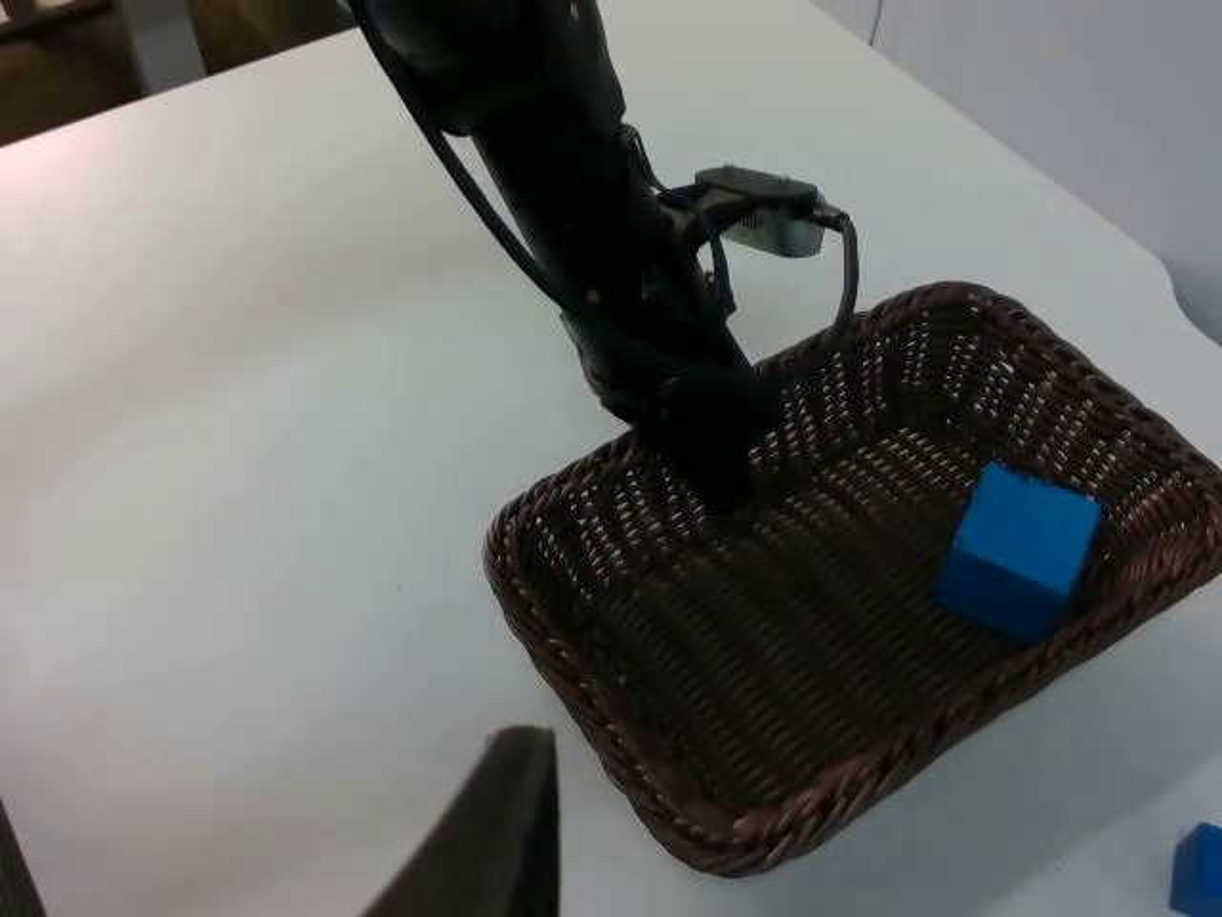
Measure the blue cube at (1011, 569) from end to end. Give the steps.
True size ≈ 7.0 cm
Edge pixels: (988, 626), (1049, 483)
Apparent size = √((1049 - 988)² + (626 - 483)²) = 155 px
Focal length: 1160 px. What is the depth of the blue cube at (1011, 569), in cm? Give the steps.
Distance = focal length · true size / apparent size = 1160 · 7.0 / 155 = 52.4 cm
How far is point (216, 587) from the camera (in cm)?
55.7
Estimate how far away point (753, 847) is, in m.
0.427
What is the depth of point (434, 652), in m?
0.541
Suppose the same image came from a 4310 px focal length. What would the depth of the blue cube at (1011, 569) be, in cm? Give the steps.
Distance = focal length · true size / apparent size = 4310 · 7.0 / 155 = 194.6 cm
